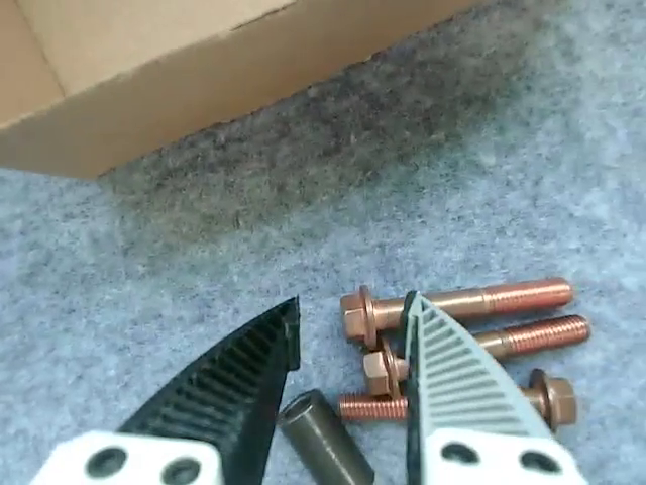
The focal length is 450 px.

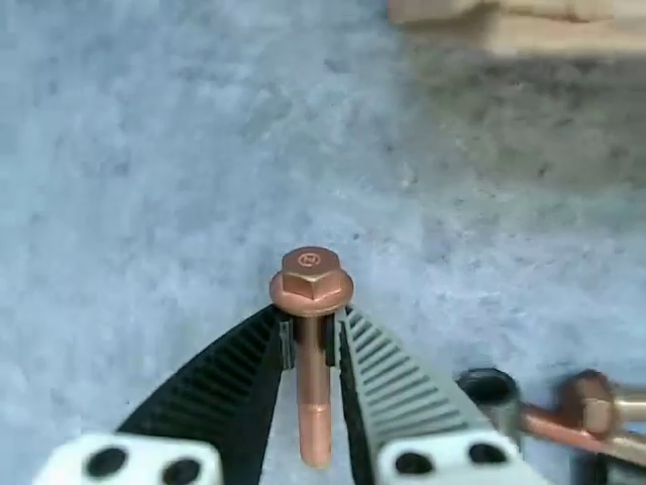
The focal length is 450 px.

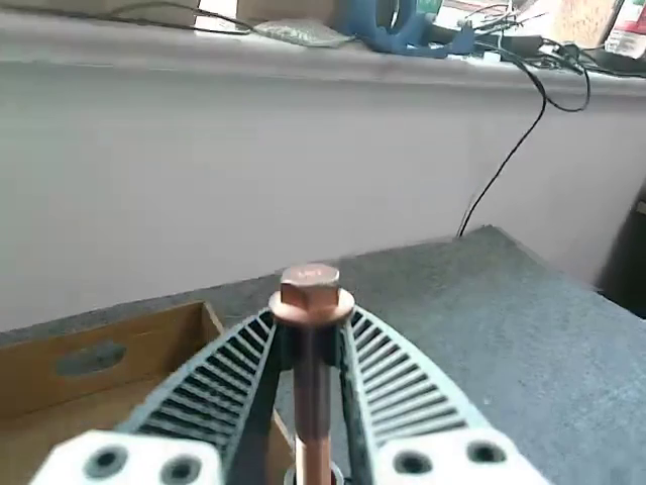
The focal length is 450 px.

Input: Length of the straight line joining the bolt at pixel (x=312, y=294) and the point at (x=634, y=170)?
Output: about 107.8 cm
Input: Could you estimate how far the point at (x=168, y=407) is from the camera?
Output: about 8.6 cm
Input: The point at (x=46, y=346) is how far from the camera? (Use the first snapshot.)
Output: about 15.8 cm
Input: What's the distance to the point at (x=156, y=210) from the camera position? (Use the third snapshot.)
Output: about 42.9 cm
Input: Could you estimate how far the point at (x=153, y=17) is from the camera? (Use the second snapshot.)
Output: about 10.2 cm
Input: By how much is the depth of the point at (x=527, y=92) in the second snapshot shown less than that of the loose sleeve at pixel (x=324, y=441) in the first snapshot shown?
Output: 3.4 cm
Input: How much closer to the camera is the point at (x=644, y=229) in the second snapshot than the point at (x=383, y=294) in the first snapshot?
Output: 3.2 cm
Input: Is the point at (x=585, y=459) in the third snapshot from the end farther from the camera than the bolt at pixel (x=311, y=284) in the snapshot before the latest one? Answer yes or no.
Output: yes
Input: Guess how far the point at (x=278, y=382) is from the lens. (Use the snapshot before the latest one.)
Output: about 11.4 cm
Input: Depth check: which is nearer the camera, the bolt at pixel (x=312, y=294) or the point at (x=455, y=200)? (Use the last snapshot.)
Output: the bolt at pixel (x=312, y=294)
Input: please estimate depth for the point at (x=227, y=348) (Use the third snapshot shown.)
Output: about 10.5 cm
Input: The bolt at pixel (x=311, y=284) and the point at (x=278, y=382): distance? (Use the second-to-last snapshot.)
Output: about 2.7 cm
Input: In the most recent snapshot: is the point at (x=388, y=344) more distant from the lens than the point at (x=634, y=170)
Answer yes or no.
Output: no
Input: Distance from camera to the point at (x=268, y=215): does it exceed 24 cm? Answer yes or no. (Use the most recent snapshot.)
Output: yes
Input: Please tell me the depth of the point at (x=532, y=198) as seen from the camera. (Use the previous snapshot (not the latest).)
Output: about 11.8 cm
